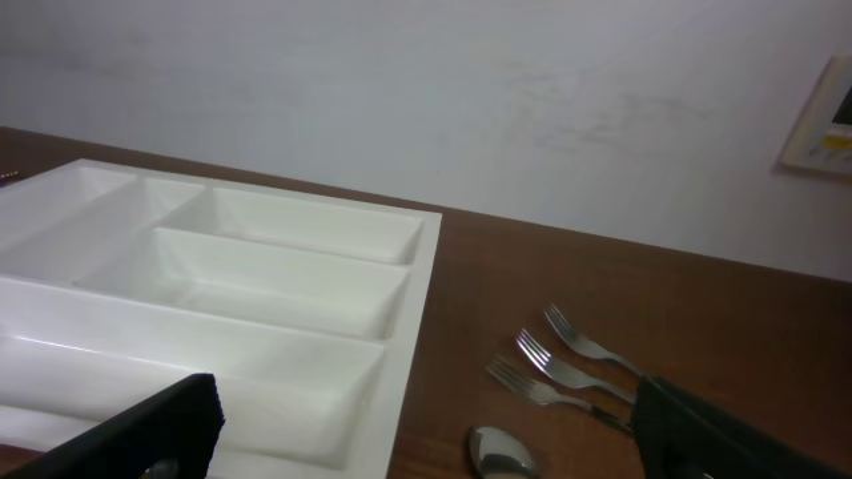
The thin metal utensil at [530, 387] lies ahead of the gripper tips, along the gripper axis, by 18.8 centimetres.
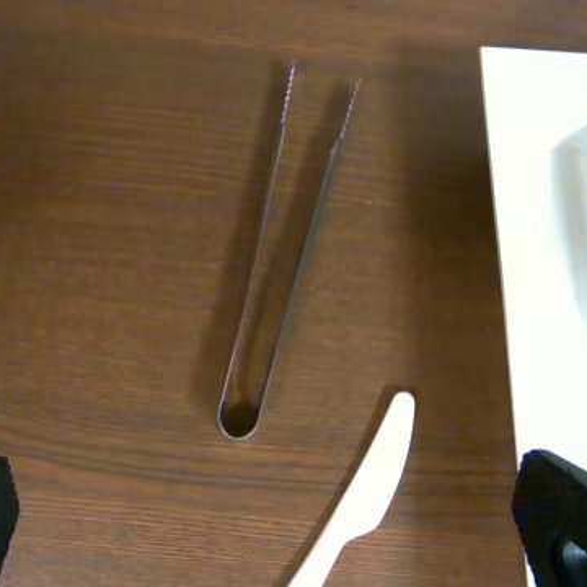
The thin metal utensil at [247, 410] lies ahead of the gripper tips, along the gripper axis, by 15.9 centimetres.
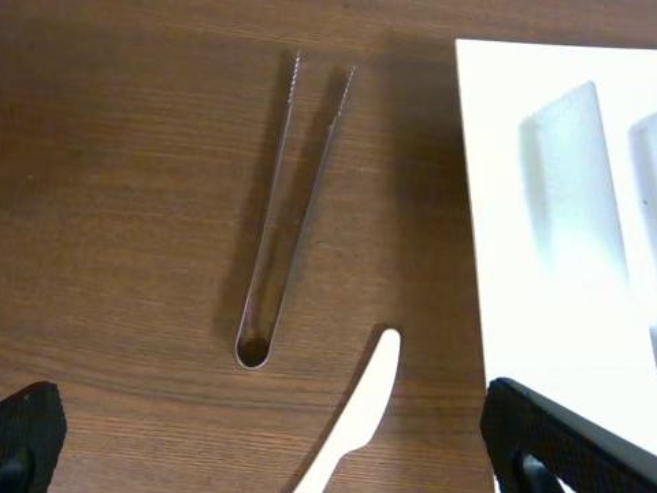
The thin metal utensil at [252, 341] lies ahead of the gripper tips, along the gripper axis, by 15.9 centimetres.
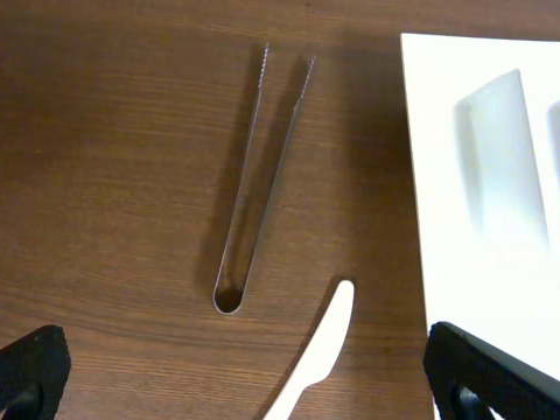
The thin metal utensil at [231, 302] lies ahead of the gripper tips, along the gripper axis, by 15.4 centimetres.
